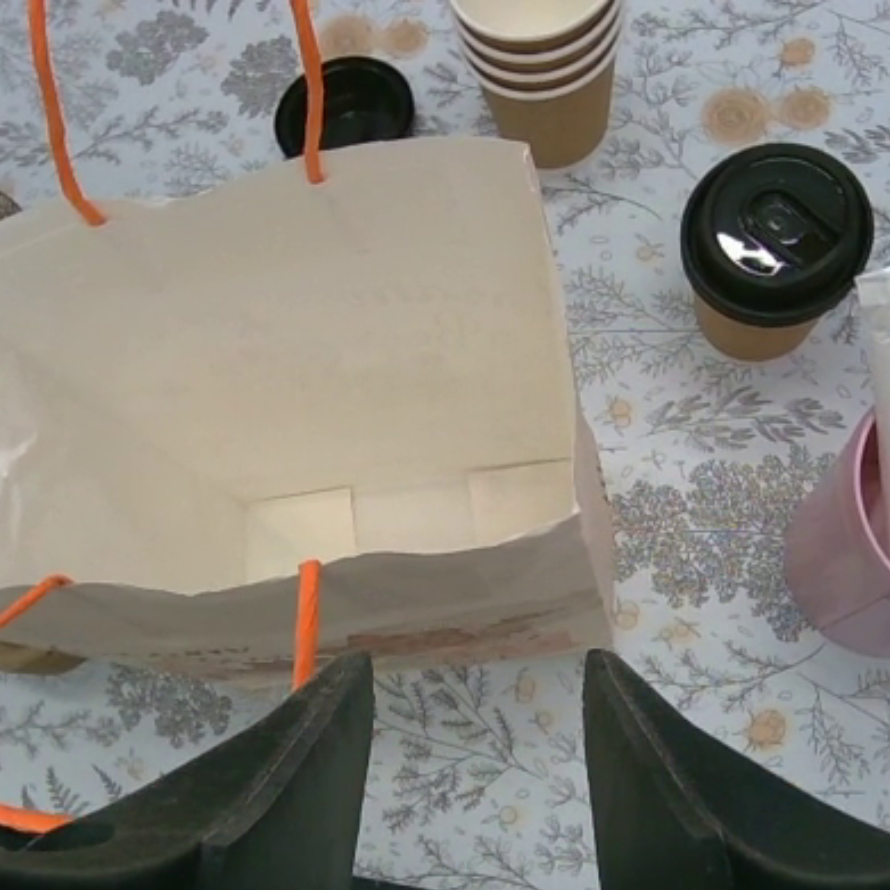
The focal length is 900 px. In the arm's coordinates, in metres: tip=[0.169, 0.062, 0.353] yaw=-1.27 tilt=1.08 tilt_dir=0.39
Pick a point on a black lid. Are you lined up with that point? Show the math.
Black lid: pixel (779, 221)
Going straight down, the gripper lands at: (591, 720)
Offset right in the picture ~ 0.098 m
Offset up in the picture ~ 0.222 m
Picture right, in the arm's axes = (cos(yaw), sin(yaw)) = (cos(-1.27), sin(-1.27)) = (0.296, -0.955)
Picture up, in the arm's axes = (-sin(yaw), cos(yaw)) = (0.955, 0.296)
Move = offset right * picture right + offset up * picture up = 0.098 * (0.296, -0.955) + 0.222 * (0.955, 0.296) = (0.241, -0.028) m
Target = tip + move = (0.169, 0.062) + (0.241, -0.028) = (0.410, 0.034) m
Length of the move = sqrt(0.241**2 + (-0.028)**2) = 0.243 m
Lined up (within 0.02 m)? 0.243 >= 0.02, so no
